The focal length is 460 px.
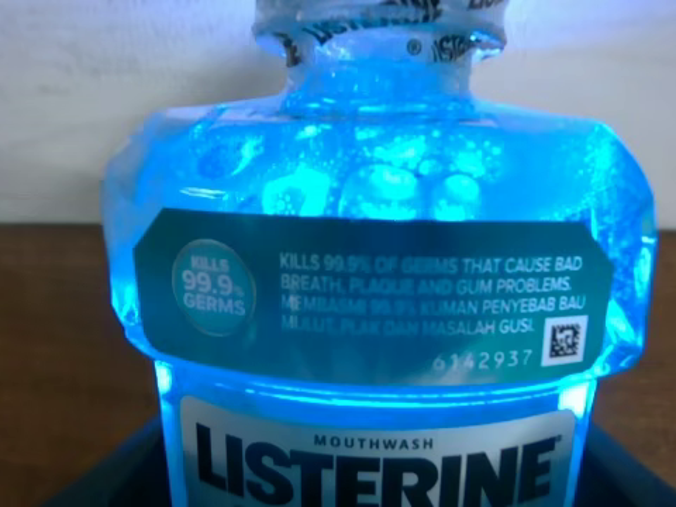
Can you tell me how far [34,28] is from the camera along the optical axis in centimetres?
20.8

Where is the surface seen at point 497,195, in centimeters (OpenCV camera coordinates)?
(1.7, -0.6, 4.8)

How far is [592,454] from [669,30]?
0.17 metres

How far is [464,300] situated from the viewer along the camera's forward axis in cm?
4.8

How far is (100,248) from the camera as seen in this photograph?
0.32m

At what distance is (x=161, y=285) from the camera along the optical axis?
0.185 feet

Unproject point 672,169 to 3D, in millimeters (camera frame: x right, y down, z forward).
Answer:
(164, -41, 212)

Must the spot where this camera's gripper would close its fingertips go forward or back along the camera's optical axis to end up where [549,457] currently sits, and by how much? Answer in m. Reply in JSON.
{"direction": "back", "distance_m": 0.039}

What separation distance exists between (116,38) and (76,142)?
92mm

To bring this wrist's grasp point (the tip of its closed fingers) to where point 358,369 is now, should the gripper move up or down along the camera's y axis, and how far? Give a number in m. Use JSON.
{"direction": "up", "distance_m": 0.022}

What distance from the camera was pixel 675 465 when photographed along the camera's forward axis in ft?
0.59

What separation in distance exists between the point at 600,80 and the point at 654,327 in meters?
0.12

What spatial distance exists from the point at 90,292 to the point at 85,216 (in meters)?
0.07

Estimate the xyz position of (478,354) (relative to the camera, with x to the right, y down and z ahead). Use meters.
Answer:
(0.015, 0.011, 0.049)

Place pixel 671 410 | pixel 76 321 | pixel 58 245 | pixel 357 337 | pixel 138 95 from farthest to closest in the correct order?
pixel 58 245, pixel 76 321, pixel 138 95, pixel 671 410, pixel 357 337

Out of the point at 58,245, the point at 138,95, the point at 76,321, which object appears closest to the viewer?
the point at 138,95

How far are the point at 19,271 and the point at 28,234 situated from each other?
0.103 feet

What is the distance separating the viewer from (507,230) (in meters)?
0.05

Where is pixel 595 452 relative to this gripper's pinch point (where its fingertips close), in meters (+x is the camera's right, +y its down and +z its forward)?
(0.032, -0.005, -0.030)

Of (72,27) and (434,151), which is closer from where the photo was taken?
(434,151)

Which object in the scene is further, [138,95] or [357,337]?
[138,95]

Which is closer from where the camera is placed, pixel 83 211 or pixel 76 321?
pixel 76 321

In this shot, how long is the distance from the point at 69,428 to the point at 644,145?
327 millimetres

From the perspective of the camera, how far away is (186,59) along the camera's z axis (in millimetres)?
207

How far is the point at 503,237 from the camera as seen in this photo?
0.156 feet

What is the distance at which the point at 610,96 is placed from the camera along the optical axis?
0.18m

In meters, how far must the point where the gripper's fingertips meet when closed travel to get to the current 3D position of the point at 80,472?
0.21
